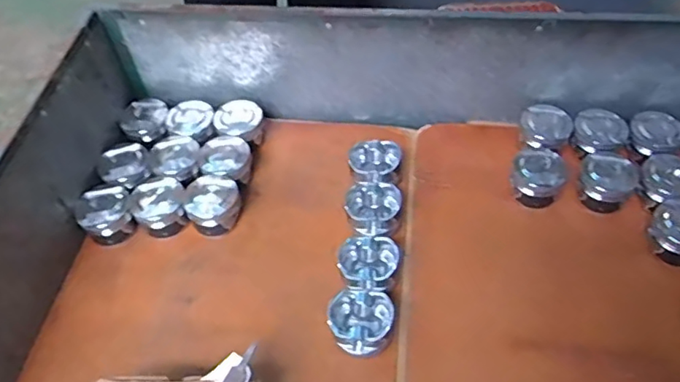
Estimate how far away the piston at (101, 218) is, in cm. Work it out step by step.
Edges: (74, 216), (132, 216)
True size ≈ 9.2 cm
Size in pixels = 132 - 74 = 58 px
Focal length ≈ 570 px
Distance = focal length × true size / size in pixels = 570 × 9.2 / 58 = 90.4 cm
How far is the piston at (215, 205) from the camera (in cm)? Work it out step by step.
Edges: (212, 175), (212, 236)
True size ≈ 9.7 cm
Size in pixels = 236 - 175 = 61 px
Distance = focal length × true size / size in pixels = 570 × 9.7 / 61 = 90.6 cm
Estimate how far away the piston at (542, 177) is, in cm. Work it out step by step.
Edges: (538, 148), (538, 208)
True size ≈ 9.5 cm
Size in pixels = 208 - 148 = 60 px
Distance = focal length × true size / size in pixels = 570 × 9.5 / 60 = 90.2 cm
